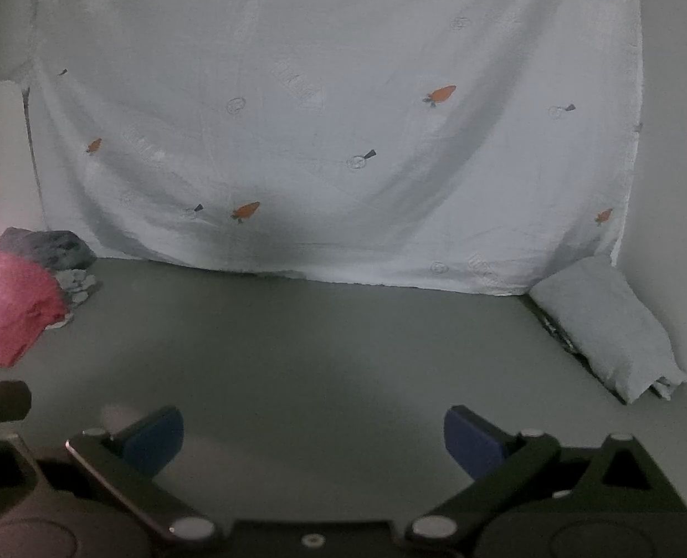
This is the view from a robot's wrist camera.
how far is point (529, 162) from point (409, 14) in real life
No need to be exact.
The 3D distance between point (409, 14) and point (529, 162) comes to 39 centimetres.
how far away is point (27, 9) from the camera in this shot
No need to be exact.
Relative to the camera, point (27, 9) sits at a depth of 73 centimetres.
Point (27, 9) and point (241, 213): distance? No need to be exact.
Measured point to point, point (27, 9) and point (241, 213) are 96 centimetres apart.
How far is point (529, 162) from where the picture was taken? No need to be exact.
The picture puts point (529, 162) at a depth of 78 centimetres.
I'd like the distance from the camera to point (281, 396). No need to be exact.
Point (281, 396) has a depth from the camera of 55 centimetres.
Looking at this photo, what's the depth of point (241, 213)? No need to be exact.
The camera sees point (241, 213) at a depth of 87 centimetres.
